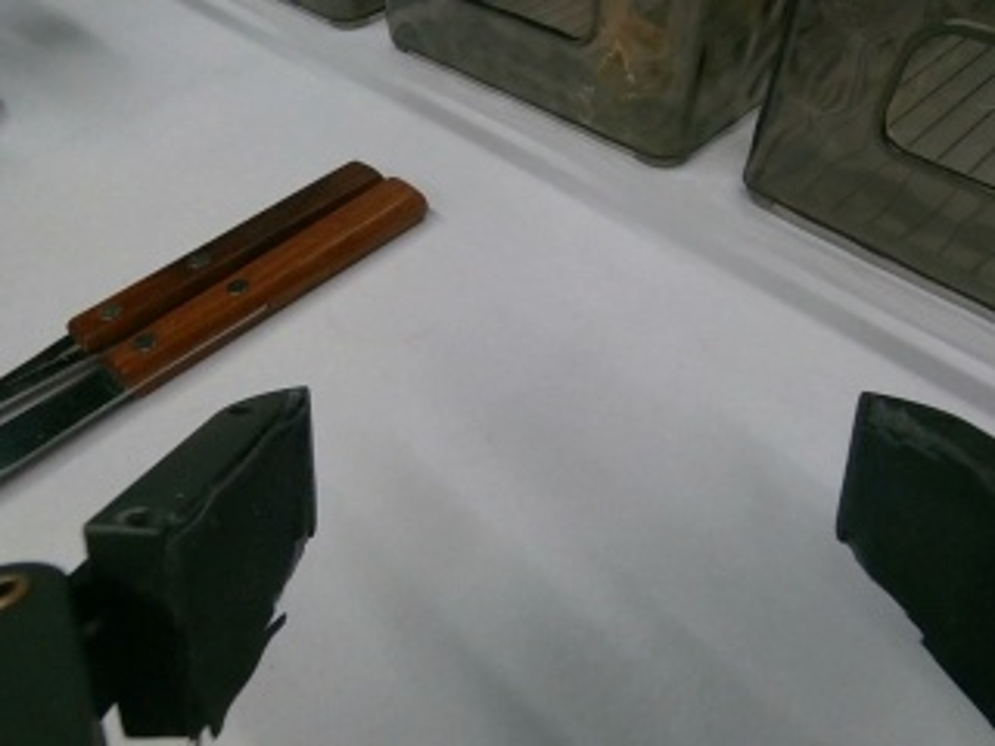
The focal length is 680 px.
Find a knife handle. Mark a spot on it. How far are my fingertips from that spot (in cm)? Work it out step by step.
Where the fingertips would meet: pixel (563, 412), depth ≈ 11.2 cm
Knife handle: pixel (122, 315), depth ≈ 17.5 cm
Ahead = object depth − fingertip depth = 17.5 − 11.2 = 6.3 cm
Right of the fingertips ≈ -10.9 cm
Down from the fingertips ≈ -2.1 cm
Distance = √(ahead² + right² + down²) = √(6.3² + (-10.9)² + (-2.1)²) = 12.8 cm
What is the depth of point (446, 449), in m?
0.156
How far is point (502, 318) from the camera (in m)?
0.181
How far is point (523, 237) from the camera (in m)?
0.202
